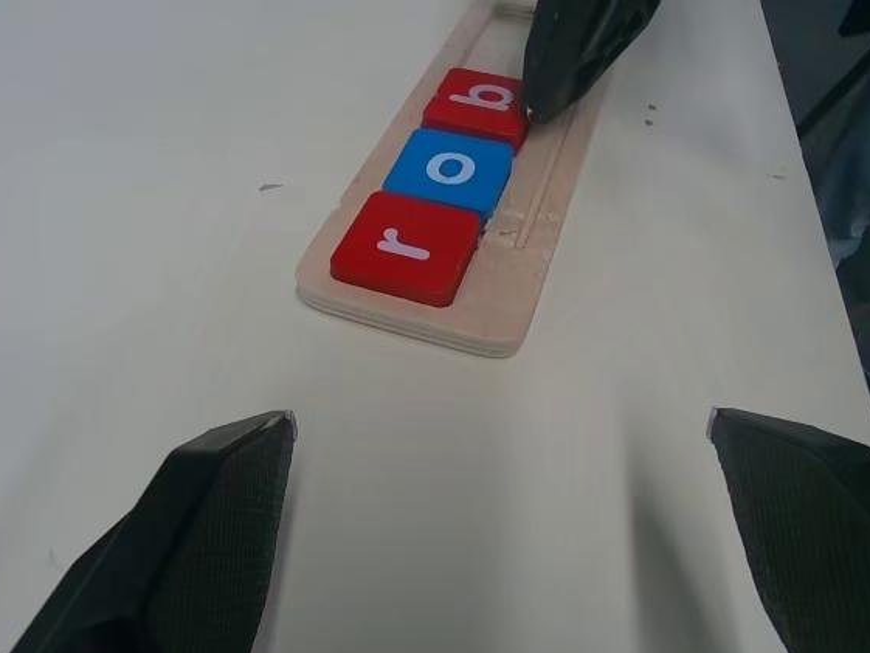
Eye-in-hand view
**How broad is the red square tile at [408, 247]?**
3.2 cm

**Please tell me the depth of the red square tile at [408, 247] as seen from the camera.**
15.5 cm

